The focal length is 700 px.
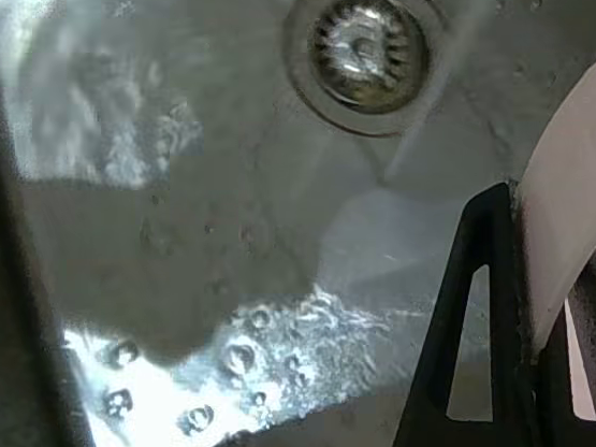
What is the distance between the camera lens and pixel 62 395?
447mm

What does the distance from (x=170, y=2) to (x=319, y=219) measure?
0.174 meters

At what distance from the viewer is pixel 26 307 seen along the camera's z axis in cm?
44.9

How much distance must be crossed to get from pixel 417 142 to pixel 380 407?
0.181 meters

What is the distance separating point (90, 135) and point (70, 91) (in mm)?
31

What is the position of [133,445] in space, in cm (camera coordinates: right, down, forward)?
(-9.6, 13.3, 44.3)

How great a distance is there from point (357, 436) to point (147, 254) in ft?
0.574

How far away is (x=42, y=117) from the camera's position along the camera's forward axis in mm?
473

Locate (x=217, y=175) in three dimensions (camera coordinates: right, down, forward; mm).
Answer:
(-49, -31, 473)

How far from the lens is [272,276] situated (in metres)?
0.462

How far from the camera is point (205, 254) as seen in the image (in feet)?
1.522

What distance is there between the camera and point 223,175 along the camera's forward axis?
47.3cm

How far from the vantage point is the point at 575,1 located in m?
0.496

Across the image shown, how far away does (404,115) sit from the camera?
48.4cm

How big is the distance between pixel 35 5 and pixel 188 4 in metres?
0.091

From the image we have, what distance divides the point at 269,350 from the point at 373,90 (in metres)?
0.189

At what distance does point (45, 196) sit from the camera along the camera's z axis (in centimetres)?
46.6

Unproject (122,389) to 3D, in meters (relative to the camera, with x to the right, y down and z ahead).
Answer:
(-0.103, 0.101, 0.449)
